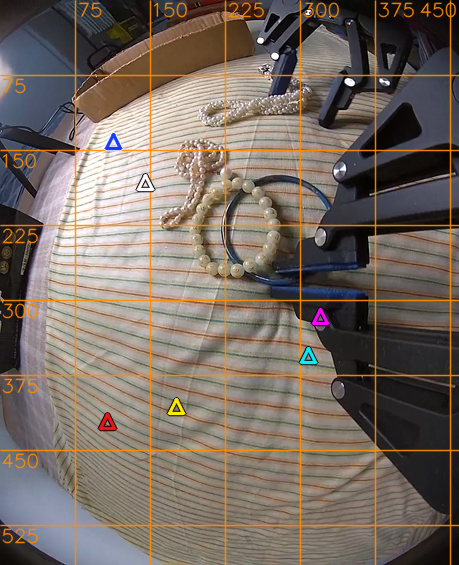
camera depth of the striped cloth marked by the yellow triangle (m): 0.120
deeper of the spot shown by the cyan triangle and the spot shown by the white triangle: spot shown by the white triangle
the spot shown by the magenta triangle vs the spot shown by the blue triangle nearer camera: spot shown by the magenta triangle
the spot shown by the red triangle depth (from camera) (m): 0.132
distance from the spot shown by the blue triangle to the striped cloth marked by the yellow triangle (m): 0.269
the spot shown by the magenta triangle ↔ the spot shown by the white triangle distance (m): 0.163
